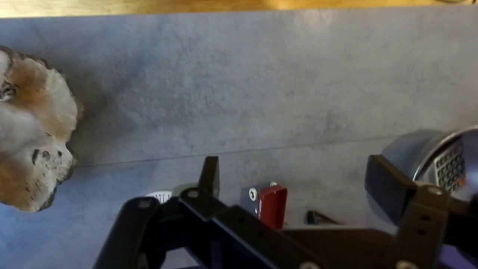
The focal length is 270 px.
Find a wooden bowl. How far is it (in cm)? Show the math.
Pixel: (46, 108)
Opposite edges: (41, 60), (41, 209)
Apparent size = 209 − 60 = 149 px
Actual size ≈ 21.1 cm
Depth = focal length × actual size ÷ apparent size = 270 × 21.1 ÷ 149 = 38.2 cm
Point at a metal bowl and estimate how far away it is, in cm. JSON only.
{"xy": [429, 155], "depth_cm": 45.6}
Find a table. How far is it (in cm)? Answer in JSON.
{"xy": [242, 93], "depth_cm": 44.3}
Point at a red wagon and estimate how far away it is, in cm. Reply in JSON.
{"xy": [272, 207], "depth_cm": 45.1}
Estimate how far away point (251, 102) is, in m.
0.450
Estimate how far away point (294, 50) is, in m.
0.434
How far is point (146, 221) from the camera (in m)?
0.097
